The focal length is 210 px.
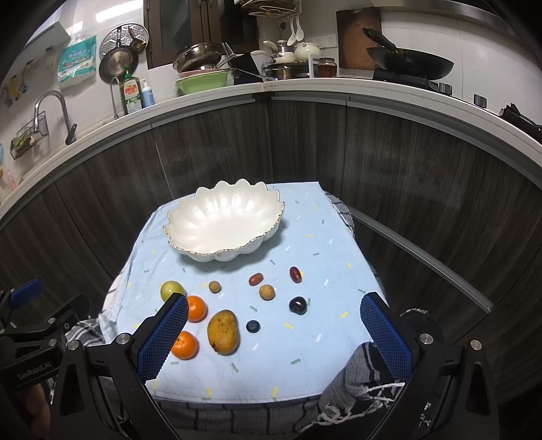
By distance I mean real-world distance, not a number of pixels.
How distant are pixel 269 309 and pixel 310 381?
0.14 m

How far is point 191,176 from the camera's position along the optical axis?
705 mm

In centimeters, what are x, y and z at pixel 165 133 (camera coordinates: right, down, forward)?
(-35.8, -32.9, 56.3)

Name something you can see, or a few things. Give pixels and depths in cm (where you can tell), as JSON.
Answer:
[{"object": "blueberry", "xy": [253, 326], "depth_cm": 30.4}, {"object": "yellow mango", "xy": [223, 332], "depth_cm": 27.6}, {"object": "empty white scalloped bowl", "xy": [225, 223], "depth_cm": 52.7}, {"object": "dark plum", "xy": [298, 304], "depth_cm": 31.7}, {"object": "green apple", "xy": [171, 289]}]

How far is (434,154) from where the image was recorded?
325mm

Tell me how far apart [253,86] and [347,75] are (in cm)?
60.9

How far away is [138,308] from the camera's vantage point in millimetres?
339

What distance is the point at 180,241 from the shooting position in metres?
0.45

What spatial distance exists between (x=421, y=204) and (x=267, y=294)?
0.41 meters

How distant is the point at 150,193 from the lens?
0.64 metres

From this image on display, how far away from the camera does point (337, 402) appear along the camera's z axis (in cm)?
18.2

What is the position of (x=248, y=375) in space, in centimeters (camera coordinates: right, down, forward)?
(-3.7, 20.4, 24.7)

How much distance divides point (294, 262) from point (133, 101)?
42.03 inches

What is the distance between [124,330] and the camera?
29.5 cm

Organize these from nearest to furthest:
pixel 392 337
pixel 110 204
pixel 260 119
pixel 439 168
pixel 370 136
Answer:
pixel 392 337 < pixel 439 168 < pixel 370 136 < pixel 110 204 < pixel 260 119

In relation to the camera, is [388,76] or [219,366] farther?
[388,76]

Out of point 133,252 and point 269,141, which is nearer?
point 133,252

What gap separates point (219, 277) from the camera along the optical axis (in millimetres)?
401
